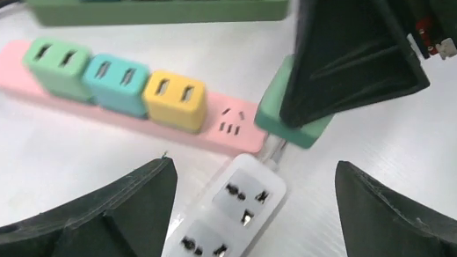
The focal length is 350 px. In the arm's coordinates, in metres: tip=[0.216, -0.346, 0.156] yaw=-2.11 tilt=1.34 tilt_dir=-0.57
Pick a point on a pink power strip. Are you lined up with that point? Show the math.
Pink power strip: at (6, 75)
Spot straight below the gripper: (235, 216)
Gap right in the image: about -0.188 m
Gap up in the image: about 0.102 m
Image right, in the arm's axes = (cos(yaw), sin(yaw)) = (cos(-2.11), sin(-2.11)) = (-0.513, -0.858)
Image up, in the arm's axes = (-sin(yaw), cos(yaw)) = (0.858, -0.513)
Move = gap right * image right + gap up * image up = -0.188 * (-0.513, -0.858) + 0.102 * (0.858, -0.513) = (0.184, 0.109) m
Goal = tip + move = (0.216, -0.346) + (0.184, 0.109) = (0.400, -0.237) m
Length of the move = sqrt(0.184^2 + 0.109^2) = 0.214 m
Lined up (within 0.02 m)? 0.214 >= 0.02, so no
